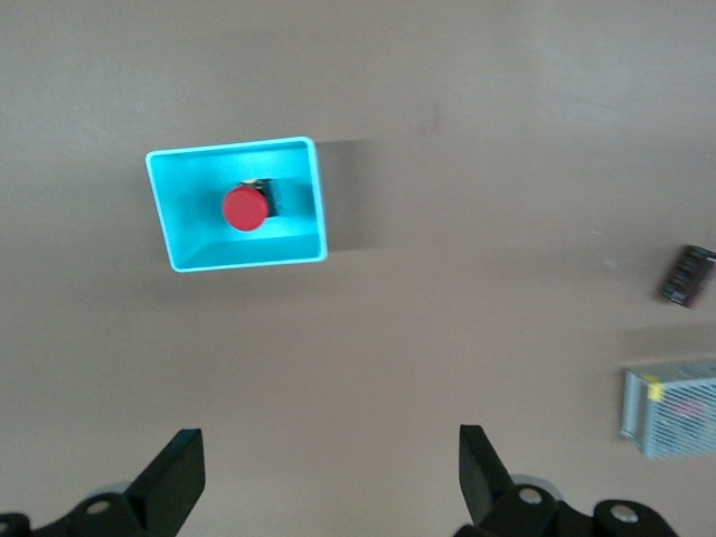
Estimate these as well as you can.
Forward distance along the tool axis, fingertips to the cyan box @ x=177, y=237, in cm? Digits only.

24.6

Before grasping, in my camera's picture, do I need to go up or down to point straight at the red button @ x=245, y=207?

up

Quick check: fingertips to the red button @ x=245, y=207, along the approach axis, how far, in cm? Digits only.

21.8

